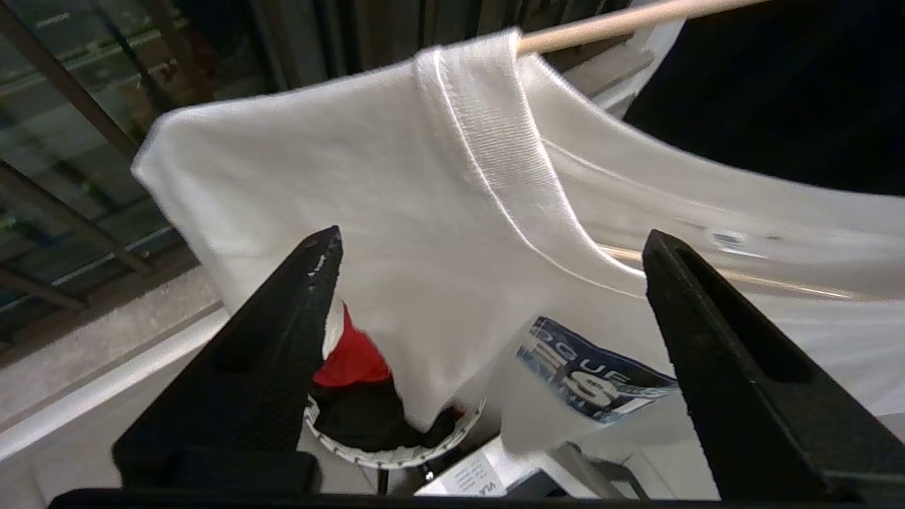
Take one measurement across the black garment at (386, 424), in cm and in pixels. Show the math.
Actual span ≈ 12.6 cm
Endpoints: (383, 380), (388, 450)
Apparent span = √((388 - 383)² + (450 - 380)²) = 70 px
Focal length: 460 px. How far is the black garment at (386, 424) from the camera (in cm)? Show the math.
Depth = focal length × actual span / apparent span = 460 × 12.6 / 70 = 82.8 cm
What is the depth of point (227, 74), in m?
0.727
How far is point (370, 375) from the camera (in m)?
0.824
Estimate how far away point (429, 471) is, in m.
0.880
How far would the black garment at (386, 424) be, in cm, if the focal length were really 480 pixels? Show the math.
Depth = focal length × actual span / apparent span = 480 × 12.6 / 70 = 86.4 cm
